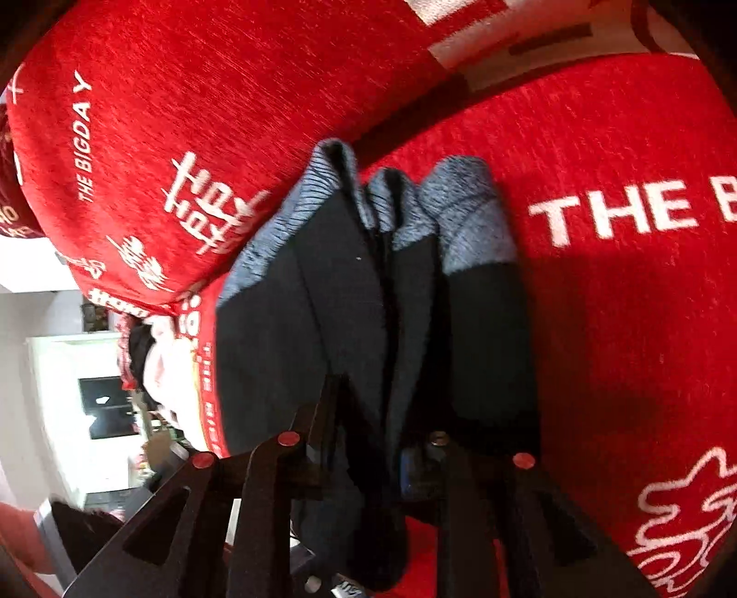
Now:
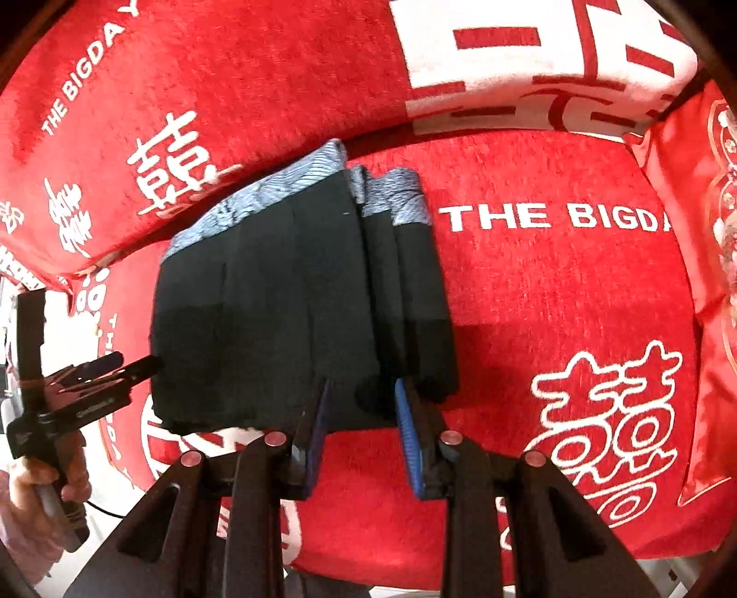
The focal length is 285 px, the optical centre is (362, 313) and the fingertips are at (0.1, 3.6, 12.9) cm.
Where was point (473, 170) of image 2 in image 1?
[569, 134]
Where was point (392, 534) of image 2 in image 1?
out of view
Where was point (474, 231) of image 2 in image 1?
[587, 244]
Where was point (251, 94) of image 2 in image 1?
[233, 114]
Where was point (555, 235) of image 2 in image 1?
[705, 240]
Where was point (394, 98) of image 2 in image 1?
[409, 50]
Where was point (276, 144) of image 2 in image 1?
[291, 158]
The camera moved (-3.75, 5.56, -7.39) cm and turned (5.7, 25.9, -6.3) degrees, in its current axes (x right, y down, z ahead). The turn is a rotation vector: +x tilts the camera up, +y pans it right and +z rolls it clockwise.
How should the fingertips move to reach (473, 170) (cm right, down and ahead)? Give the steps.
In image 1: (569, 134)
Lens distortion: too large to triangulate
Estimated depth ≈ 22.5 cm
Right of the camera ≈ 10.3 cm
Down from the camera ≈ -13.2 cm
Offset = (right, down, depth) - fingertips = (10.3, -13.2, 22.5) - (0.1, 3.6, 12.9) = (10.2, -16.8, 9.6) cm
Between the fingers? no
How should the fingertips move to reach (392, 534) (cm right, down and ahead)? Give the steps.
In image 1: out of view, so can't triangulate
Estimated depth ≈ 18.3 cm
Right of the camera ≈ 2.5 cm
Down from the camera ≈ 18.5 cm
Offset = (right, down, depth) - fingertips = (2.5, 18.5, 18.3) - (0.1, 3.6, 12.9) = (2.4, 14.9, 5.4) cm
Between the fingers? no
